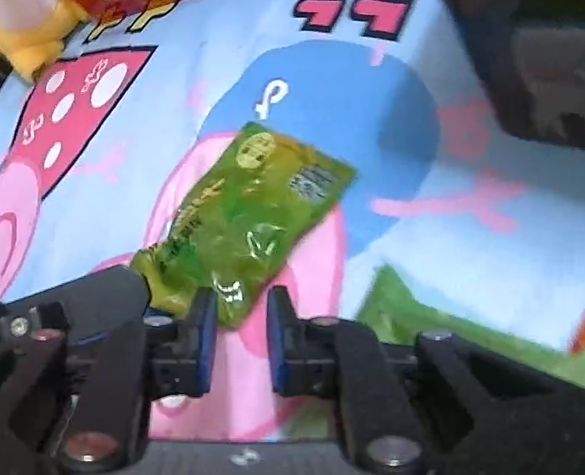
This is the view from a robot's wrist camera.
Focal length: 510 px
Q1. Tell me the distance between the point at <457, 396> and the point at <458, 91>. Give it in mm.
A1. Approx. 125mm.

Q2. How far off is the point at <14, 85> from the point at <471, 359>, in mm?
A2. Approx. 553mm.

Q3. I want to know how far the point at <354, 229> is from the point at <27, 392>. Give it in mm.
A3. Approx. 121mm.

Q4. quick q: the point at <471, 359> farther from cam than the point at <23, 27>?
A4. No.

Q5. For the point at <14, 85> and the point at <354, 229>, which is farther from the camera?
A5. The point at <14, 85>.

Q6. Compared to the point at <457, 396>, how much farther from the lens is the point at <458, 91>, in mm?
A6. Approx. 96mm.

